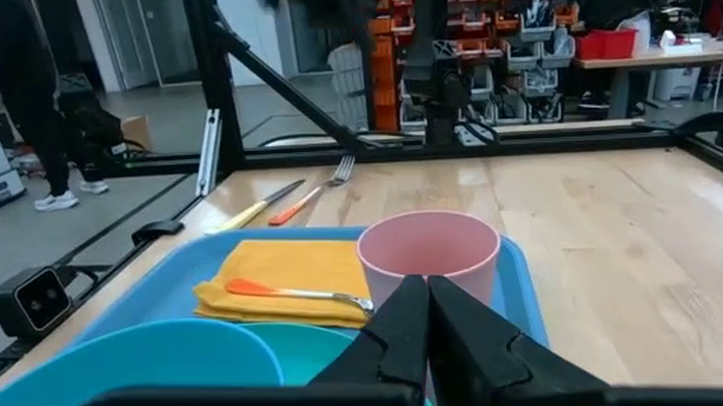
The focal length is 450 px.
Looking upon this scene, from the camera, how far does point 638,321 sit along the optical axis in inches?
13.24

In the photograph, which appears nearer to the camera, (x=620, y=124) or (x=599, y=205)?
(x=599, y=205)

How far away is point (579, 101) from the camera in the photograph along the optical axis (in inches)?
109.10

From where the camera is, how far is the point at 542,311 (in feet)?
1.177

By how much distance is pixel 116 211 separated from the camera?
302.7cm

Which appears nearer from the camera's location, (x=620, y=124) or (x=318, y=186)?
(x=318, y=186)

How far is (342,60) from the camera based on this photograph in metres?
2.777

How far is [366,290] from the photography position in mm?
389

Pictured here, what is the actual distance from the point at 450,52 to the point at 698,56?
216.1cm

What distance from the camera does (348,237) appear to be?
1.558ft

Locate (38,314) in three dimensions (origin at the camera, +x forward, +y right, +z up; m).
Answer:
(0.391, -0.276, -0.096)

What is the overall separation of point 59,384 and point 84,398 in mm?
14

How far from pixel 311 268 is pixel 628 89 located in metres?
2.885

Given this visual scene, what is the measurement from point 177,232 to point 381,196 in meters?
0.266

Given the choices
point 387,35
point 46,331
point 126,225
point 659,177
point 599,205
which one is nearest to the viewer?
point 46,331

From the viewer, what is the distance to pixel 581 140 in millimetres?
709

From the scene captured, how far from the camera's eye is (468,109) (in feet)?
2.623

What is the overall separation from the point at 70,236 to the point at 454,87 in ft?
9.114

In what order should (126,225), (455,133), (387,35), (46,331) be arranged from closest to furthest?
(46,331), (455,133), (387,35), (126,225)

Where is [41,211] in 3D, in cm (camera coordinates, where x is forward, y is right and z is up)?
(316.3, -220.2, -5.8)

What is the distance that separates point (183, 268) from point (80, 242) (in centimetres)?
260.7

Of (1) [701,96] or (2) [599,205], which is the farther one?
(1) [701,96]

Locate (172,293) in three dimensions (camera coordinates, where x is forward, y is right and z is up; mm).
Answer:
(436, -181, -87)
